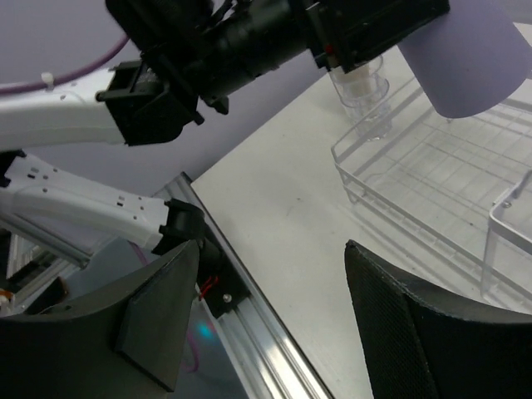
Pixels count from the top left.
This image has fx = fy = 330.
Question: How far forward must the end effector still travel before its fingertips come level with the dish rack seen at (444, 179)?
Answer: That'd be 270 mm.

Question: Measure the sideways offset of the dish rack from the jaws.
Answer: 266 mm to the right.

